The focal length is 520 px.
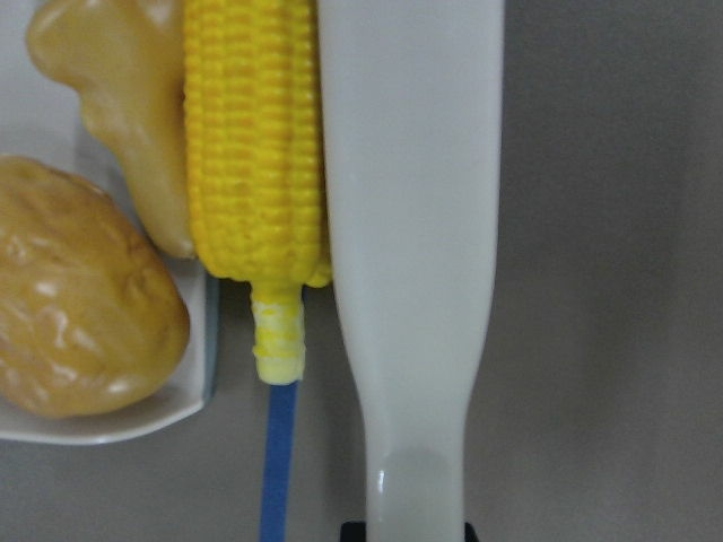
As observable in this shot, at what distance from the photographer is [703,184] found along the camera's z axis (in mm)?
156

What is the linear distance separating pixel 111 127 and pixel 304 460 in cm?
12.8

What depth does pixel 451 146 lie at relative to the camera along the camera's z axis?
11.1 cm

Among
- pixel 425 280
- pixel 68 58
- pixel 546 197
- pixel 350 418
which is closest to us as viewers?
pixel 425 280

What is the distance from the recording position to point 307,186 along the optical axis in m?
0.133

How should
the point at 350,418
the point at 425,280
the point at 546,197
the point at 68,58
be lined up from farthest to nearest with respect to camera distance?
the point at 350,418
the point at 546,197
the point at 68,58
the point at 425,280

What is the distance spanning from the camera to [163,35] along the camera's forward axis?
137mm

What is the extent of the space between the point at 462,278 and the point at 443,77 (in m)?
0.043

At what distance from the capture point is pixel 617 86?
156mm

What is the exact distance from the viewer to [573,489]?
0.580 ft

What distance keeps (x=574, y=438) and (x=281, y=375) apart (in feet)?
0.328

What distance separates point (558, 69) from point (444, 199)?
7.5 centimetres

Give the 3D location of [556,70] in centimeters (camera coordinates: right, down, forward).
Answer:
(5.8, -6.0, 15.7)

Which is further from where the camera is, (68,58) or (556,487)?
(556,487)

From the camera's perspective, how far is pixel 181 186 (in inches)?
5.77

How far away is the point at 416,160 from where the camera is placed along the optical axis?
0.367 feet

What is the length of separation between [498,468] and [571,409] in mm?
32

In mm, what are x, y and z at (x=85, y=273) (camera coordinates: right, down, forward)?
(-79, 1, 148)

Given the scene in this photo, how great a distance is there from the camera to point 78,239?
0.150 m

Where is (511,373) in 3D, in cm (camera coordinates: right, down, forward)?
(5.0, 3.5, 17.5)

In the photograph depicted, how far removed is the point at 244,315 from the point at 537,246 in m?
0.103

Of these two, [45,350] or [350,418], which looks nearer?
[45,350]

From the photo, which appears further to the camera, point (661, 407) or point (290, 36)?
point (661, 407)
